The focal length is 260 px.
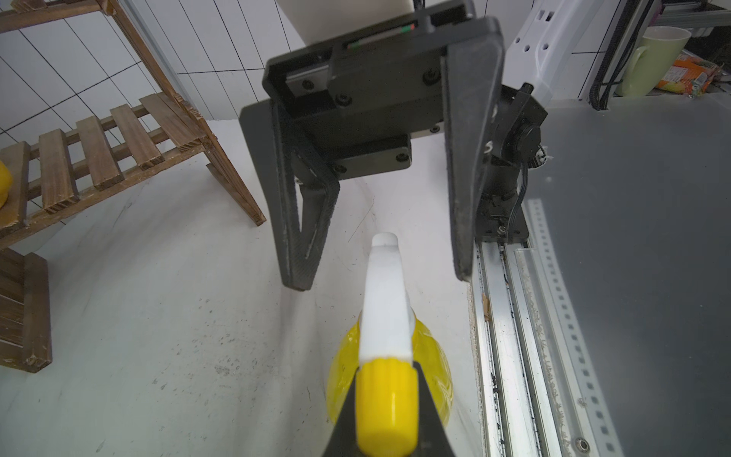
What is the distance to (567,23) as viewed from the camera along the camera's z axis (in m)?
0.262

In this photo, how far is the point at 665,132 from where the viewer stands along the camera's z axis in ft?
1.518

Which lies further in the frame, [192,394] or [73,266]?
[73,266]

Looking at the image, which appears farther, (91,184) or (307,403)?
(91,184)

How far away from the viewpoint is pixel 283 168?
0.109 metres

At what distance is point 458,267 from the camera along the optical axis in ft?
0.296

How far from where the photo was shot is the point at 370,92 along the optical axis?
0.354ft

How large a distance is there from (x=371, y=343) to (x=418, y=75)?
0.094 metres

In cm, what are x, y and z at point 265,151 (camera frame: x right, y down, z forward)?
(-4.9, -3.2, 11.1)

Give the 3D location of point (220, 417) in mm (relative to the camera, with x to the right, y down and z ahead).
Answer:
(-152, 170, 247)

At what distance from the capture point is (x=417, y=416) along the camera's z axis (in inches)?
2.44

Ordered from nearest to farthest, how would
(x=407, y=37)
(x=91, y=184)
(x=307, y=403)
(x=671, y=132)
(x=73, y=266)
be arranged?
(x=407, y=37)
(x=307, y=403)
(x=91, y=184)
(x=73, y=266)
(x=671, y=132)

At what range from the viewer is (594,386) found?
9.42 inches

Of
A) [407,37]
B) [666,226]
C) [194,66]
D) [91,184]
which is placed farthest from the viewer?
[194,66]

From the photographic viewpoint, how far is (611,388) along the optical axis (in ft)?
0.779

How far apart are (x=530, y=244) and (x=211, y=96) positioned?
0.762 m

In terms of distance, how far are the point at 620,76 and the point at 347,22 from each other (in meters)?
0.673

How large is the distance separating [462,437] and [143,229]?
0.523 meters

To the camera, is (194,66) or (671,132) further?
(194,66)

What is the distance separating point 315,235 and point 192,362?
0.860 feet

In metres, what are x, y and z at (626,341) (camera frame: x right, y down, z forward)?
(0.251, 0.106, 0.259)

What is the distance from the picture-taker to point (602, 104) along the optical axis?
522 millimetres

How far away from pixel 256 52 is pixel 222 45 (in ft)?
0.242
